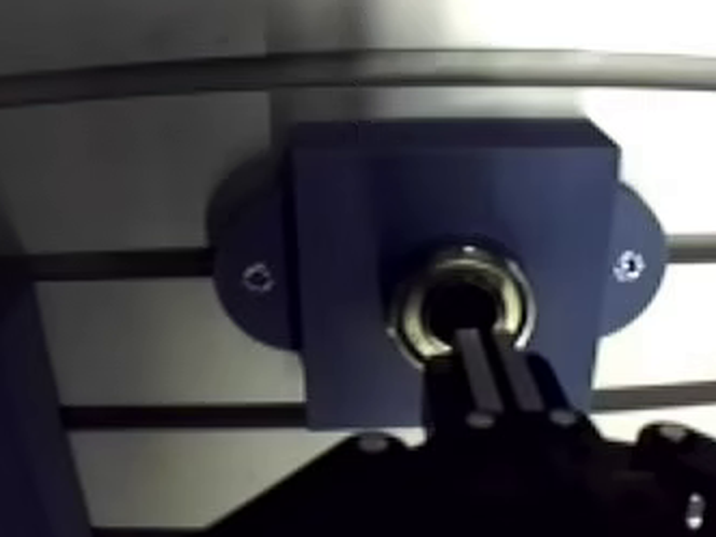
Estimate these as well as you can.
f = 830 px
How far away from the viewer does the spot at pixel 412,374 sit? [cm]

about 20.3 centimeters

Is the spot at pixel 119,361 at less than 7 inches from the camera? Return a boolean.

false

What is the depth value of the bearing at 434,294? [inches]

about 7.4 inches

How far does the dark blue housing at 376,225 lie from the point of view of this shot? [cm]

about 18.6 centimeters

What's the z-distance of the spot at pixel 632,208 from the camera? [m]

about 0.205 meters

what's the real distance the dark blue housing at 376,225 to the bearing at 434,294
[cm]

about 2.1 centimeters

